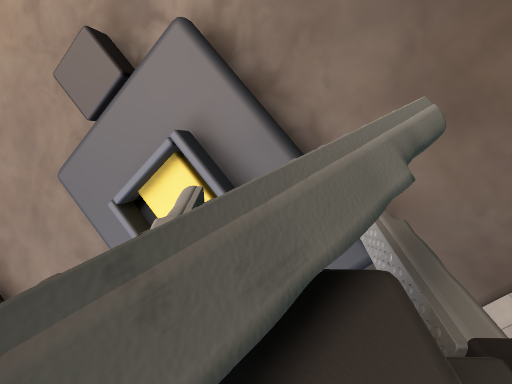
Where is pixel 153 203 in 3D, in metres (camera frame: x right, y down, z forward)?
(-0.084, 0.009, 0.244)

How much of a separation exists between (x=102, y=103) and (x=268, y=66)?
5.95 inches

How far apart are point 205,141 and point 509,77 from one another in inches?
8.26

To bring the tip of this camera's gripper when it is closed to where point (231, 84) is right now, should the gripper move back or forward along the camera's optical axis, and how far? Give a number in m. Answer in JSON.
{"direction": "forward", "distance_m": 0.052}

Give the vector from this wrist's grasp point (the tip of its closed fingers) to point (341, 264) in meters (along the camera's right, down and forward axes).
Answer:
(0.050, 0.047, 0.044)

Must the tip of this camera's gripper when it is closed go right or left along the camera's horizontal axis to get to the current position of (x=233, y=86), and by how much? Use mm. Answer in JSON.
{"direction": "left", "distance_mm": 28}

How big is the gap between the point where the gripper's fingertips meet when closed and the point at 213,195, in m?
0.076

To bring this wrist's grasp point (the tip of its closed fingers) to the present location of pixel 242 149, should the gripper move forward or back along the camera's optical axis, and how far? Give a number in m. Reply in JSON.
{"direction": "forward", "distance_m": 0.055}

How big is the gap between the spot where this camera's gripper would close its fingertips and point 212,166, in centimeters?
7.2

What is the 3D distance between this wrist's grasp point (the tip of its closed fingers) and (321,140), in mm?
89

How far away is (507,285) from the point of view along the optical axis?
0.208m

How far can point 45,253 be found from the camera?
354 millimetres

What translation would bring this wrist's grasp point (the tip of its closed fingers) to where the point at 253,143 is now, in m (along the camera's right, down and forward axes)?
(-0.013, -0.040, 0.052)

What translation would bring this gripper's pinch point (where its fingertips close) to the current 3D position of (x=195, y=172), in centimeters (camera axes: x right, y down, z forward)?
(-5.9, -2.0, 6.5)

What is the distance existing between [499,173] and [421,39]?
105mm

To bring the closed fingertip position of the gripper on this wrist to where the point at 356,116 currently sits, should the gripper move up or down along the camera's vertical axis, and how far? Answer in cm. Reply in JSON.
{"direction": "up", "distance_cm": 6.1}

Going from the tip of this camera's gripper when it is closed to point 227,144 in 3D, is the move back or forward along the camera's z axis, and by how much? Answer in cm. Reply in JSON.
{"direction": "forward", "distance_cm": 5.8}

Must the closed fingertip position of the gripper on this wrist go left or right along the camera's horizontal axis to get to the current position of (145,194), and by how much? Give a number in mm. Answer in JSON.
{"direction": "left", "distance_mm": 103}

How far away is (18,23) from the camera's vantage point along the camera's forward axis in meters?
0.317

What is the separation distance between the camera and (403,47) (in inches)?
8.17
